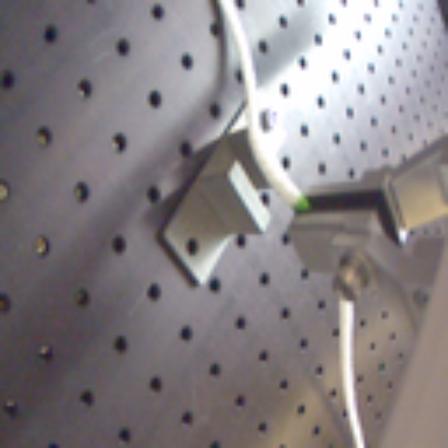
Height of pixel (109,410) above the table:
0.000 metres
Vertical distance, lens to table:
0.159 metres
